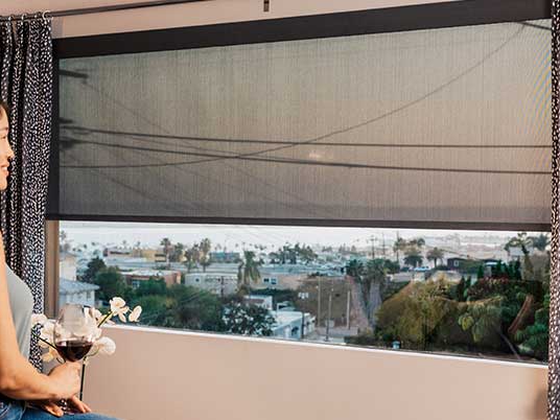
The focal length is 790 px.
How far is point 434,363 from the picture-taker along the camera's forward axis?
3033 mm

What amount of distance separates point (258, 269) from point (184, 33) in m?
1.08

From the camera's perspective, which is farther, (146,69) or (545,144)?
(146,69)

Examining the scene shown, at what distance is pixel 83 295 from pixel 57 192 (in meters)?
0.51

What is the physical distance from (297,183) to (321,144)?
189 mm

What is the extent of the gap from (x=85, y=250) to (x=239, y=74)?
1188 millimetres

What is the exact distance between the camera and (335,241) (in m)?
3.33

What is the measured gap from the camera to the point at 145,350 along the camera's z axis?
140 inches

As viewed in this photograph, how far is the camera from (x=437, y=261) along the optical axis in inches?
124

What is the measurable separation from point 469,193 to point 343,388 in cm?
93

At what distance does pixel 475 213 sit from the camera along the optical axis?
2976 millimetres

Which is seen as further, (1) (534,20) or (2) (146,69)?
(2) (146,69)

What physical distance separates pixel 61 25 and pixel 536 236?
234cm

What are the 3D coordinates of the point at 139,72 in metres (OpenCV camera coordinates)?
(-0.64, -0.63, 3.58)

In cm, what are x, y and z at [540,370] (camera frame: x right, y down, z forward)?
(96, 59, 291)

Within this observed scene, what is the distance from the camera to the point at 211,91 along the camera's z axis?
3.44m

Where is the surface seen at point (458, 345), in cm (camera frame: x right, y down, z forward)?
(70, 53, 311)

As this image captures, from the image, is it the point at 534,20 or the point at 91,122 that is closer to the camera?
the point at 534,20

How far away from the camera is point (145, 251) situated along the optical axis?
3717 mm

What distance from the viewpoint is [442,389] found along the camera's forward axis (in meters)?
3.02

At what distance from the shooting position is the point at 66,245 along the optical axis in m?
3.87
